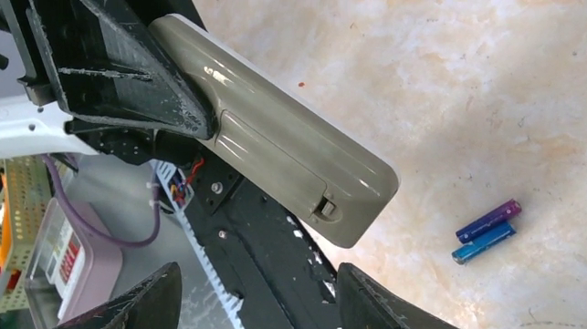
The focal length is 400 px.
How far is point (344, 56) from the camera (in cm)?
36.7
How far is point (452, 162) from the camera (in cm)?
29.2
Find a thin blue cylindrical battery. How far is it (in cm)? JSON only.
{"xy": [502, 231], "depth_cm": 25.8}
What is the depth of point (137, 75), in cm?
17.2
